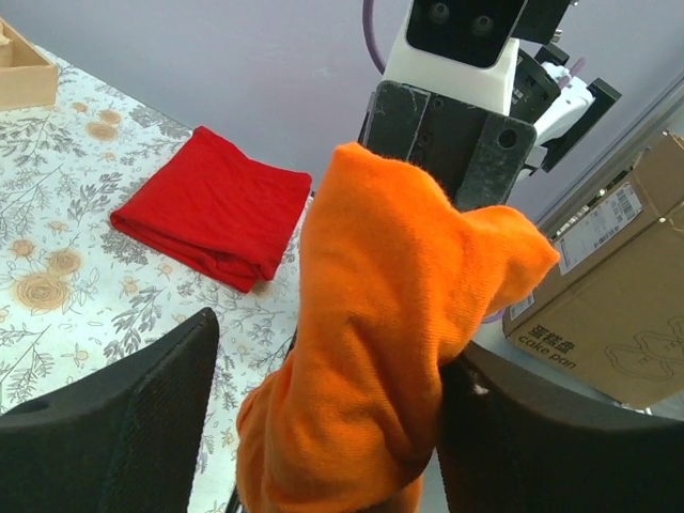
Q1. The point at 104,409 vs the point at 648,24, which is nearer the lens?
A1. the point at 104,409

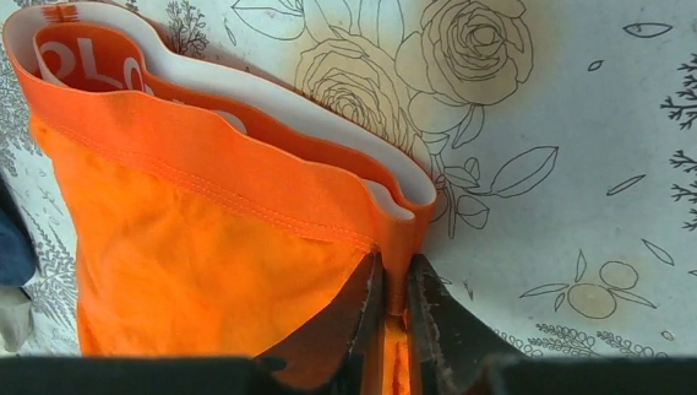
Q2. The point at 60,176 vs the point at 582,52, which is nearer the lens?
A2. the point at 582,52

